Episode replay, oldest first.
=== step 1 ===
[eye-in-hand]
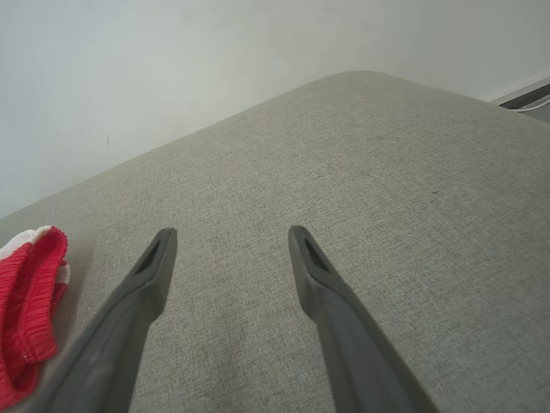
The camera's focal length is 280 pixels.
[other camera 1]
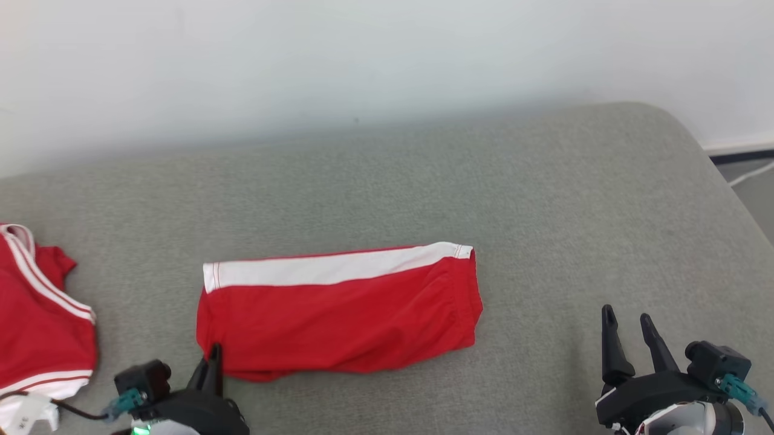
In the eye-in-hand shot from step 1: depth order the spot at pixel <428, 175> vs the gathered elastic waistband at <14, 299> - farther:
The spot at pixel <428, 175>.
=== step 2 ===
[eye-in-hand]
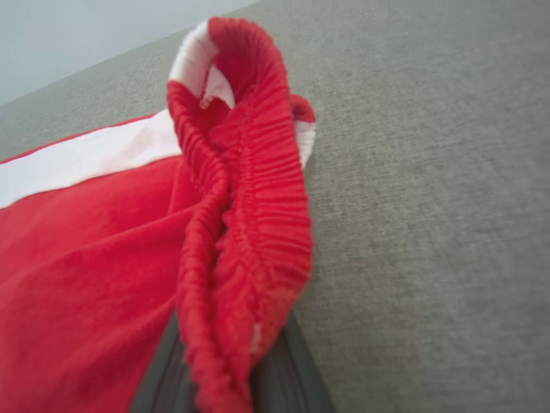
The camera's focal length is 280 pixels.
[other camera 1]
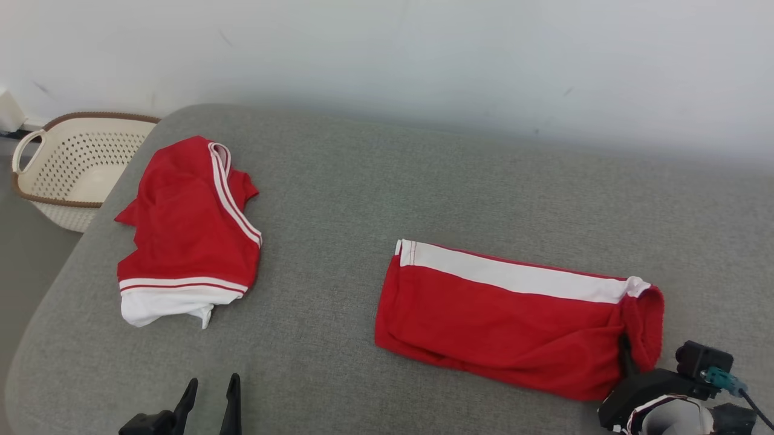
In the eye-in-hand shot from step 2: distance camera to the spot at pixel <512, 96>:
0.111 metres.
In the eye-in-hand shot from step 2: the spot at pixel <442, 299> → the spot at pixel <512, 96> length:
0.085 metres.
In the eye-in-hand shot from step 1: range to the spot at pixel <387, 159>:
0.238 metres.
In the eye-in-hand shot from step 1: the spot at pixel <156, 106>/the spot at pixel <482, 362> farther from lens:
The spot at pixel <156, 106>.
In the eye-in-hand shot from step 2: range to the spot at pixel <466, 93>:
0.116 metres.
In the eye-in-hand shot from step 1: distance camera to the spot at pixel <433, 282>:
0.156 metres.
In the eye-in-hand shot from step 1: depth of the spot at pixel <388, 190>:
0.211 metres.
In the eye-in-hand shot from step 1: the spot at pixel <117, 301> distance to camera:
0.069 metres.
